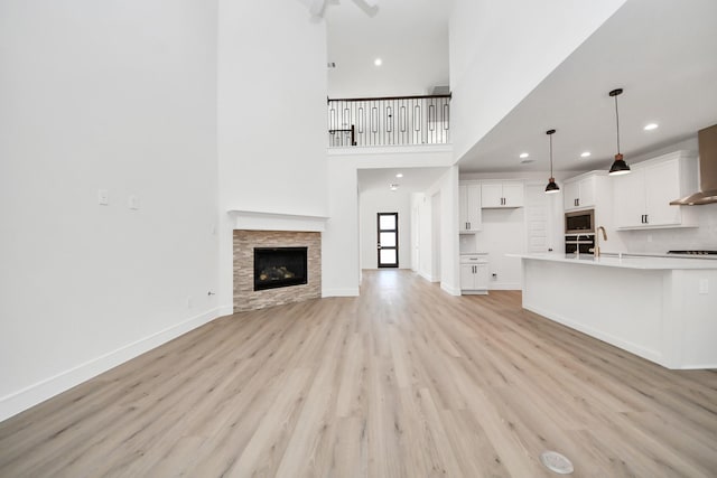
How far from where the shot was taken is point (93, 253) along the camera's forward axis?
7.34 ft

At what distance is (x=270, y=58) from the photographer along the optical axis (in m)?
4.63

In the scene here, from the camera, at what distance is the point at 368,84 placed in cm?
796

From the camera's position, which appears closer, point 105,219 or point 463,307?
point 105,219

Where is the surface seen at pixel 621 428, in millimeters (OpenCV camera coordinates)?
(1488, 1072, 1562)

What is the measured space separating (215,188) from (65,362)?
259 cm

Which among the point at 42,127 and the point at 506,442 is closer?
the point at 506,442

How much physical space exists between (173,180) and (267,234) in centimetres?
171

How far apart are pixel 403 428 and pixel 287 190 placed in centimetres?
407

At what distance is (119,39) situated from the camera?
2510 millimetres

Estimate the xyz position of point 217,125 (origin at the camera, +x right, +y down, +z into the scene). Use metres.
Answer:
(-2.07, -1.66, 4.05)

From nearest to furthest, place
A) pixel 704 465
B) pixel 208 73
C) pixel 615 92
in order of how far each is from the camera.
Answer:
pixel 704 465, pixel 615 92, pixel 208 73

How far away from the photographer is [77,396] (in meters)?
1.93

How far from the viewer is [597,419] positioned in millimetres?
1644

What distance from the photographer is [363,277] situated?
28.5 ft

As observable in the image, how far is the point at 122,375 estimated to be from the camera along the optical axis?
7.34ft

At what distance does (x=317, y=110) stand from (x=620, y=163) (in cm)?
461

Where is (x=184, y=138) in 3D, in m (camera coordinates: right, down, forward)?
(-2.13, -1.23, 3.38)

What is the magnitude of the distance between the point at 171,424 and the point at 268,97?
15.0 ft

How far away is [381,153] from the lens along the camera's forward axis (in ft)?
18.3

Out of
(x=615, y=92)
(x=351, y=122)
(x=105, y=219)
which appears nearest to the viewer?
(x=105, y=219)

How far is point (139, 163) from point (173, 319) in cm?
170
